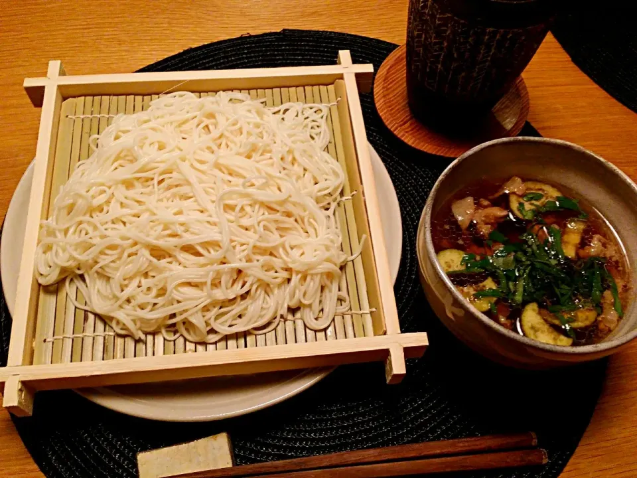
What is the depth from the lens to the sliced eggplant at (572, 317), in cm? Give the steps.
Edges: (541, 314), (597, 314)
Physical size across the line of sight: about 3.0 cm
Apparent size = 597 - 541 = 56 px
Focal length: about 670 px
Distance = focal length * physical size / apparent size = 670 * 3.0 / 56 = 35.9 cm
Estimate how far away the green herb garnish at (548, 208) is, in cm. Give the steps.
Edges: (514, 208), (577, 200)
Physical size across the line of sight: about 3.7 cm
Apparent size = sqrt((577 - 514)^2 + (208 - 200)^2) = 64 px
Distance = focal length * physical size / apparent size = 670 * 3.7 / 64 = 38.7 cm
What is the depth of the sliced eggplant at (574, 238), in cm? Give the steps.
Edges: (578, 219), (565, 256)
Physical size across the line of sight: about 2.2 cm
Apparent size = sqrt((578 - 565)^2 + (256 - 219)^2) = 39 px
Distance = focal length * physical size / apparent size = 670 * 2.2 / 39 = 37.8 cm
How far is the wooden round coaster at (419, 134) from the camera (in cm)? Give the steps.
Edges: (373, 85), (524, 124)
Physical size across the line of sight: about 10.8 cm
Apparent size = sqrt((524 - 373)^2 + (124 - 85)^2) = 156 px
Distance = focal length * physical size / apparent size = 670 * 10.8 / 156 = 46.4 cm
